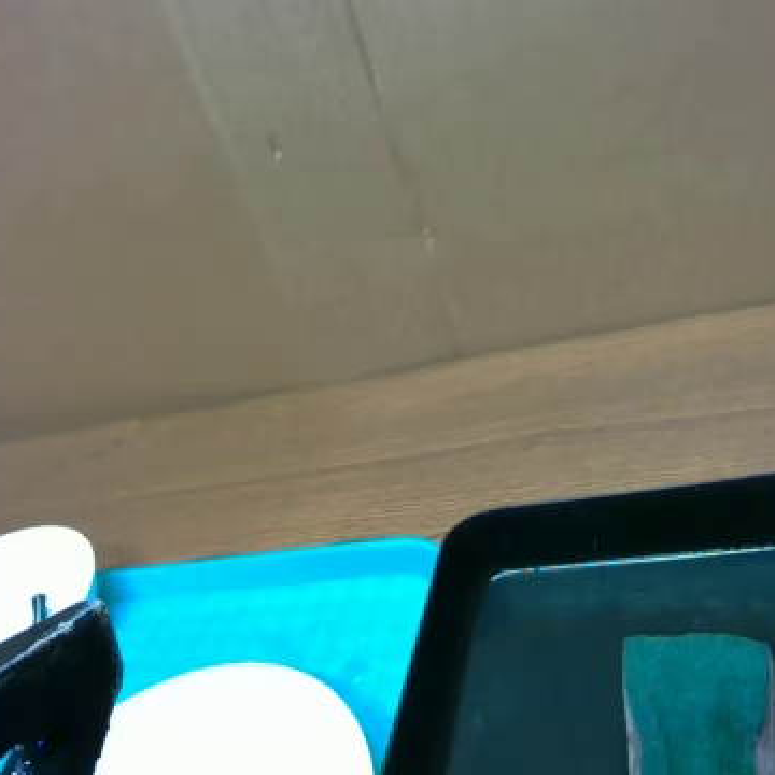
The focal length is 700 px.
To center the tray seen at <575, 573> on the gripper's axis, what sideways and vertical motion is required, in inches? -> right by 2.5 in / down by 6.5 in
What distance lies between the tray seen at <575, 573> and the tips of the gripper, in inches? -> 10.9 in
